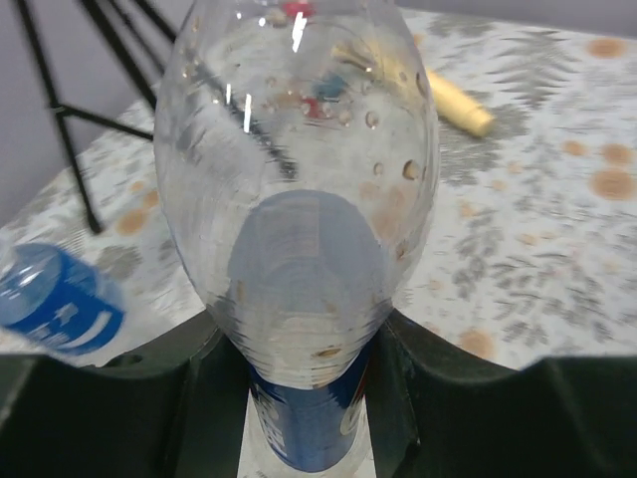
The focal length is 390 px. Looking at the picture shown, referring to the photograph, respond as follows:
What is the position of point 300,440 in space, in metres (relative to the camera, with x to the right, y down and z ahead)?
(-0.003, 0.061, 0.120)

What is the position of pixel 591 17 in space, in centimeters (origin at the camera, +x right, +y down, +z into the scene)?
(38.0, -30.4, 52.3)

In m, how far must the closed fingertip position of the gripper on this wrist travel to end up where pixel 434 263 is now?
0.256

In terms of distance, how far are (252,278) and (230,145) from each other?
0.026 metres

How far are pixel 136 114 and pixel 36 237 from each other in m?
0.233

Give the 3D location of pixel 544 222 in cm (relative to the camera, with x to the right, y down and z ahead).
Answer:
(22.6, -1.9, 37.4)

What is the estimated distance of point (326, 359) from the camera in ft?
0.291

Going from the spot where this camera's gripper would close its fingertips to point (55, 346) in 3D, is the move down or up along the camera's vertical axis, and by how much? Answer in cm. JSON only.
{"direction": "down", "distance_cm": 5.3}

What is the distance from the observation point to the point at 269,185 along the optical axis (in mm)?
71

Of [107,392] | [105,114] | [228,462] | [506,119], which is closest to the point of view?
[107,392]

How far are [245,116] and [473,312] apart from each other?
0.326 meters

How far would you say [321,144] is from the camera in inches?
2.72

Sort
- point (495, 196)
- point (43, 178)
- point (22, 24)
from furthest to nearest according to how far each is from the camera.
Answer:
point (43, 178)
point (495, 196)
point (22, 24)

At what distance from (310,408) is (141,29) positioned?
2.243 feet

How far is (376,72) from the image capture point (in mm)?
68

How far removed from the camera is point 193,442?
0.073 meters

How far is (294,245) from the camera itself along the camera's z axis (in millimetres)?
73

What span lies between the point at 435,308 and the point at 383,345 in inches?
10.76

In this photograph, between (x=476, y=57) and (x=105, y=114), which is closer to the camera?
(x=476, y=57)

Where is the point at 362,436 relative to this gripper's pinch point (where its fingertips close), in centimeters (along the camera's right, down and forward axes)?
(4.3, 13.7, 16.1)

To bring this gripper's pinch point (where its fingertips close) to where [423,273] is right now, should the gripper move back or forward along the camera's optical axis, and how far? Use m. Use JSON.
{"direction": "forward", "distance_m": 0.223}

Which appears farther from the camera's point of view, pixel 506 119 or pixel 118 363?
pixel 506 119

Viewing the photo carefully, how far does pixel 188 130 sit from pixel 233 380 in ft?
0.226

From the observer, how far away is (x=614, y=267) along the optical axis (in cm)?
33.9

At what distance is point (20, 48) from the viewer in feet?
1.587

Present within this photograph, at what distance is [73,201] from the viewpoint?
0.528 metres

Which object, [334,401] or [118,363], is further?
[334,401]
